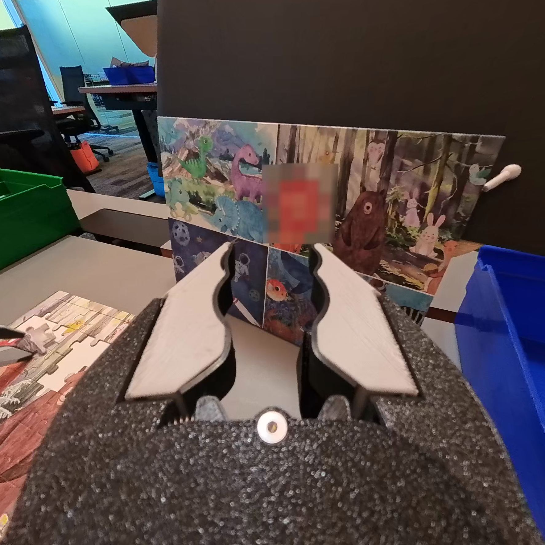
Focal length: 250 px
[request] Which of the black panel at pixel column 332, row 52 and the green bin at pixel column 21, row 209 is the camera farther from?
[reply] The green bin.
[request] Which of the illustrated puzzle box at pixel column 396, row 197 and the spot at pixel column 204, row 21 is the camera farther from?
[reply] The spot at pixel column 204, row 21.
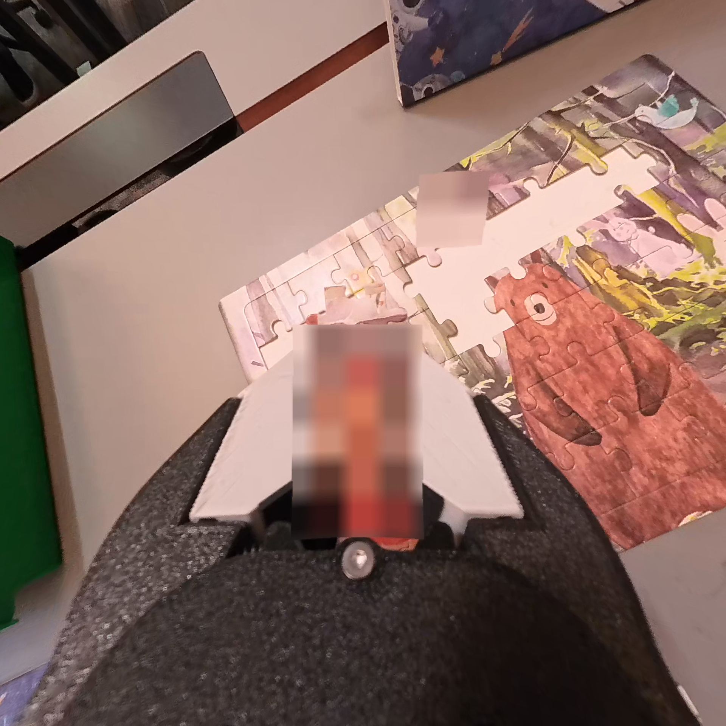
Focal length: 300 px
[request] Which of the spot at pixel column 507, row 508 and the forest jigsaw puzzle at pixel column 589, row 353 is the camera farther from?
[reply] The forest jigsaw puzzle at pixel column 589, row 353.
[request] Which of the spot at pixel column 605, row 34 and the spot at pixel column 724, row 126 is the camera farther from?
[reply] The spot at pixel column 605, row 34.
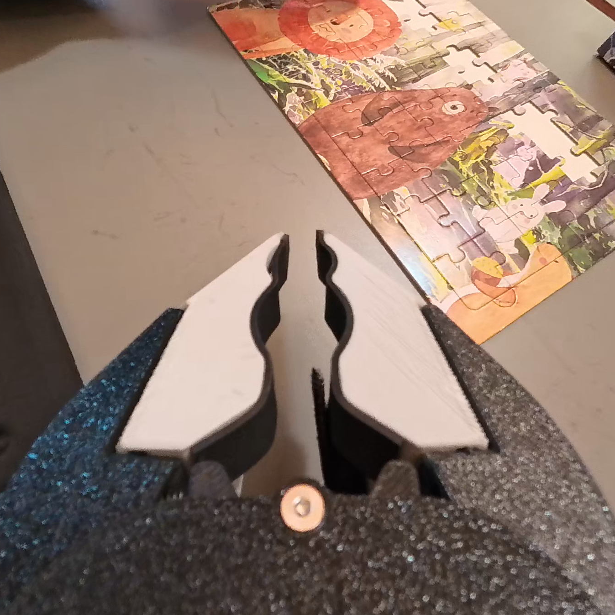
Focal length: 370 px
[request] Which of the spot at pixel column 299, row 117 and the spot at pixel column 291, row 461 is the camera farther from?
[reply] The spot at pixel column 299, row 117.
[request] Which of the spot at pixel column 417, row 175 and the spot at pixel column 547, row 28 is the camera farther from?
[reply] The spot at pixel column 547, row 28.
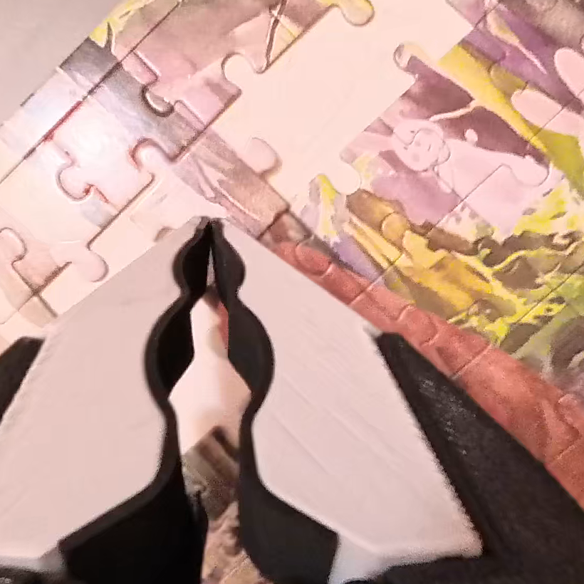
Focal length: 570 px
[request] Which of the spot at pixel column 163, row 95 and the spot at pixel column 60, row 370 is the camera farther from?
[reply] The spot at pixel column 163, row 95.
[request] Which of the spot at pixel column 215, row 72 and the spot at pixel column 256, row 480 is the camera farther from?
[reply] The spot at pixel column 215, row 72.
